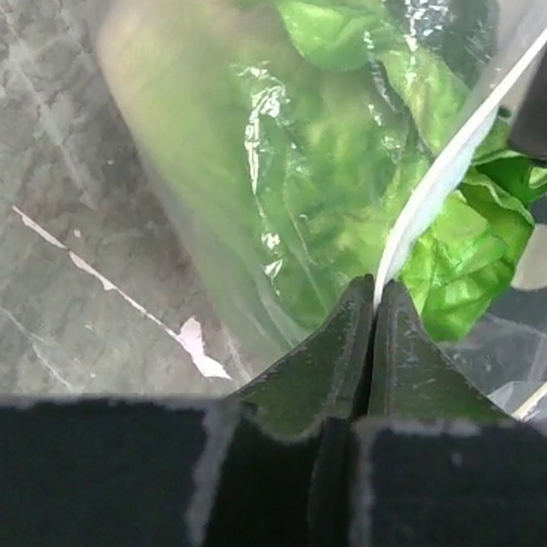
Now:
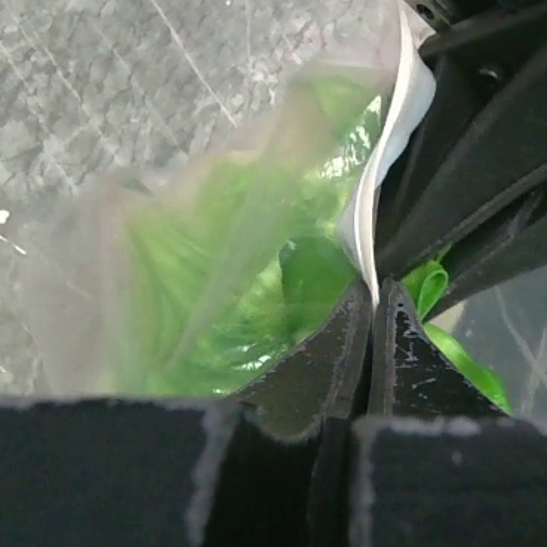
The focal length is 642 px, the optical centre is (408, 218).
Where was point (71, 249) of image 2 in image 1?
[34, 180]
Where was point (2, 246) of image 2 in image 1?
out of view
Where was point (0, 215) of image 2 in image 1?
out of view
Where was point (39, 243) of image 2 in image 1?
out of view
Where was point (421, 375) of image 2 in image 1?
on the gripper
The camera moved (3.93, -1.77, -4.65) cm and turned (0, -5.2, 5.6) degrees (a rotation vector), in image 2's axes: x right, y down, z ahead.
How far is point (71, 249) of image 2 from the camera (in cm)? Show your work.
Match in image 1: (34, 180)
Lens distortion: small
Corrected for the turn = (34, 180) rotated by (0, 5.2, -5.6) degrees = (106, 214)
Shift in x = 106 - 71 = 35 px
Pixels from centre = 106 - 408 = -302 px
Depth = (focal length · move right - pixels from centre · move ahead) / shift = (642 · 3.93 - (-302) · (-4.65)) / 35 = (2523.06 - 1404.3) / 35 = 1118.76 / 35 = 32.0 cm
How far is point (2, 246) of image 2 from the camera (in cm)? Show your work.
Match in image 1: out of view, so can't triangulate
Depth ≈ 30.3 cm
